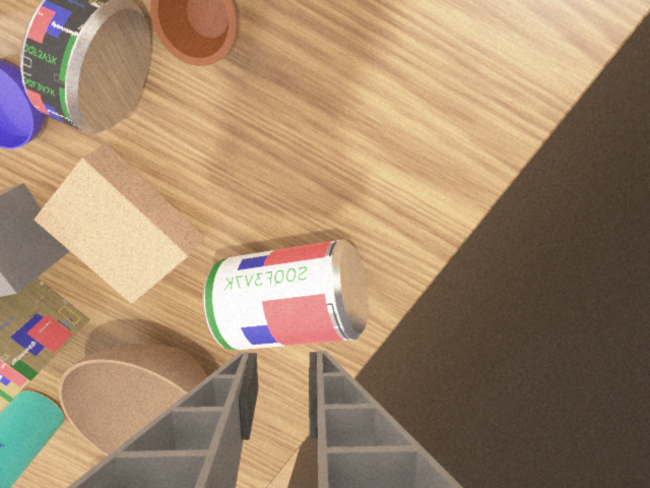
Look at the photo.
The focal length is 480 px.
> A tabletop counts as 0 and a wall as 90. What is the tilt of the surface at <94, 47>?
90 deg.
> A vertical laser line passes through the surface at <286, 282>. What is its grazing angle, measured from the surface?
40 deg.
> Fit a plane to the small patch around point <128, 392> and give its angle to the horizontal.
48 deg.
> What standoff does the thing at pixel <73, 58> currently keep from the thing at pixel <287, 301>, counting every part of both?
12.1 cm.
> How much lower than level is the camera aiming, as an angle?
56 deg.
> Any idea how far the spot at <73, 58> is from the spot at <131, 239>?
15.8 cm.
